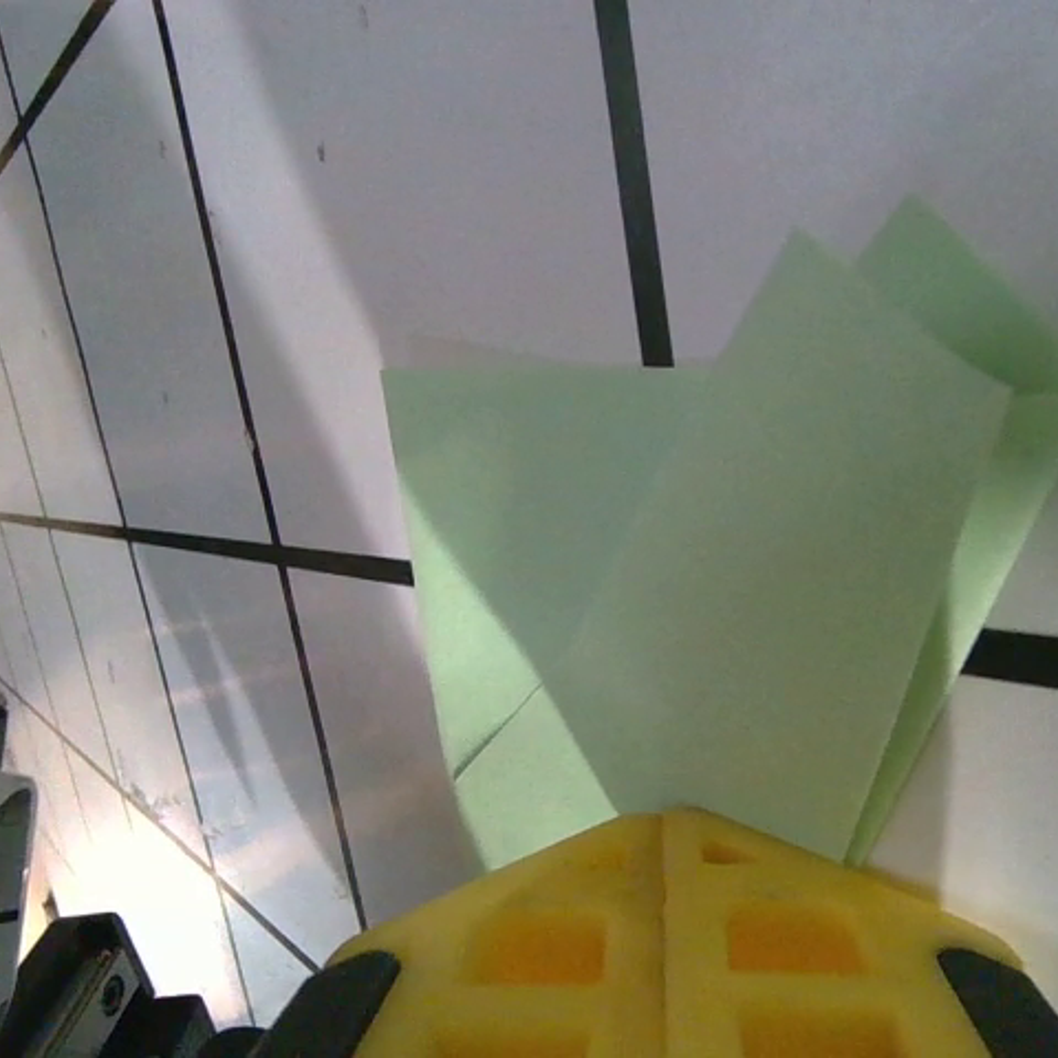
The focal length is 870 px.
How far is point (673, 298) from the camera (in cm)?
7.7
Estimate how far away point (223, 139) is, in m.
0.133
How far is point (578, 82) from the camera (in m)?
0.079
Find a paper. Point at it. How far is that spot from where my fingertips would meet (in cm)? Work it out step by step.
Where the fingertips would meet: at (662, 859), depth ≈ 9.3 cm
Paper: at (710, 585), depth ≈ 8.1 cm
Ahead = object depth - fingertip depth = 8.1 - 9.3 = -1.2 cm
Right of the fingertips ≈ 0.4 cm
Down from the fingertips ≈ -3.0 cm
Total distance = √(ahead² + right² + down²) = √((-1.2)² + 0.4² + (-3.0)²) = 3.3 cm
